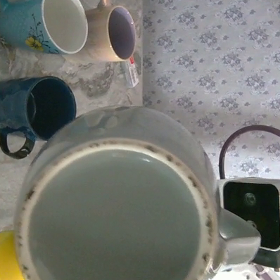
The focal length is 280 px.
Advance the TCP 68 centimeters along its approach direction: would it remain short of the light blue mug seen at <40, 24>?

no

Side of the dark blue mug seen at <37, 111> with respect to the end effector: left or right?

left

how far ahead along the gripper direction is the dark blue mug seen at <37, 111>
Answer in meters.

0.337 meters

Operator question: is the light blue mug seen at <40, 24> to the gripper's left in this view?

yes

